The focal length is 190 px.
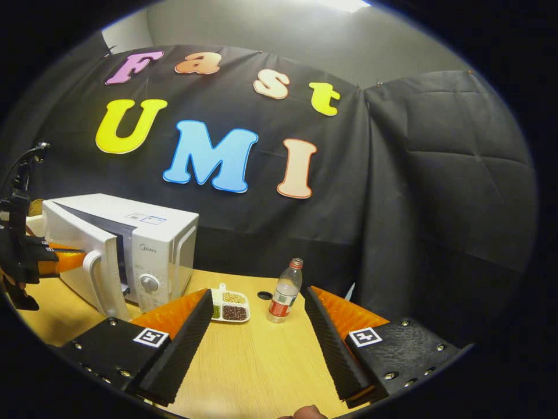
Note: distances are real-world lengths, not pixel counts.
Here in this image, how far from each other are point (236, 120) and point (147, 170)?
0.438 metres

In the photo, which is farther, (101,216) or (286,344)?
(286,344)

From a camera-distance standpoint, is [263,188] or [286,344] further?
[263,188]

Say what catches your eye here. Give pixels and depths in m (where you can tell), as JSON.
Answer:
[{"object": "table", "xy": [253, 361]}, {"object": "handle", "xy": [97, 285]}, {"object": "microwave", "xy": [151, 244], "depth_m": 0.262}, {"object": "bottle", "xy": [283, 291], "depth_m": 0.397}, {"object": "door", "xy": [82, 234]}]

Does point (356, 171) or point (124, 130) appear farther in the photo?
point (356, 171)

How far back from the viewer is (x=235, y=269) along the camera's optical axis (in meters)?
0.730

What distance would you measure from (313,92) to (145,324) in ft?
3.659

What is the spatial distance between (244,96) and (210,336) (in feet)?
3.225

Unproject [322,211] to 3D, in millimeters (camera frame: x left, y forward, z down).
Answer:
(-193, 810, 10)

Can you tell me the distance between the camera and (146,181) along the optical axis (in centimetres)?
59.7

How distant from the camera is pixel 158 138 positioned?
0.592 metres

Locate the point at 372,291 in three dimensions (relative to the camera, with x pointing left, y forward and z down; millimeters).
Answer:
(-398, 637, 376)

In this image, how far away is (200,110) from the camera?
2.088ft

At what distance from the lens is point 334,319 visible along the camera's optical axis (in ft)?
0.306

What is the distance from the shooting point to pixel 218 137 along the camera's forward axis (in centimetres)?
67.5

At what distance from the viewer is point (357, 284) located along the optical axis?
69.5 centimetres

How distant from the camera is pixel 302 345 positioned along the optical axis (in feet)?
1.041

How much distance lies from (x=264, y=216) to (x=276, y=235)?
0.355ft
